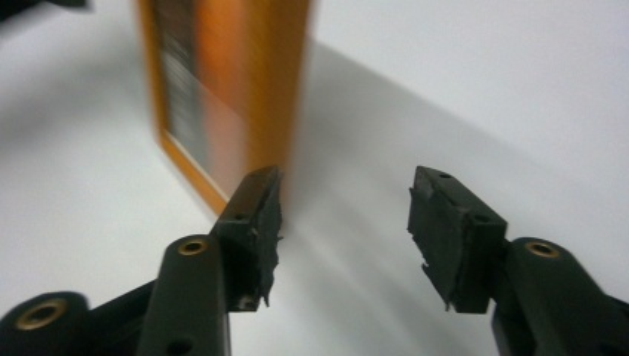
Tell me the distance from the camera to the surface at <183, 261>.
about 0.065 meters
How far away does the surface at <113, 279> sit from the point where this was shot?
about 0.194 meters
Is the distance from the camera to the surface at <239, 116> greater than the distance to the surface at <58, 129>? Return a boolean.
false
